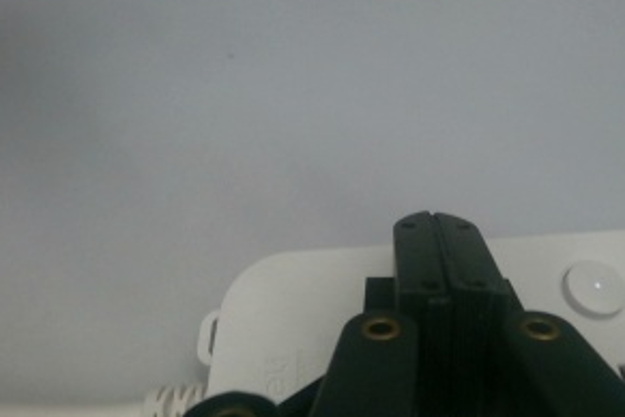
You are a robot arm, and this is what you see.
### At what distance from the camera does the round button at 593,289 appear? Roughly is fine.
The round button at 593,289 appears at a camera distance of 12 cm.

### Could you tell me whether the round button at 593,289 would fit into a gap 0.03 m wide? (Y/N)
Y

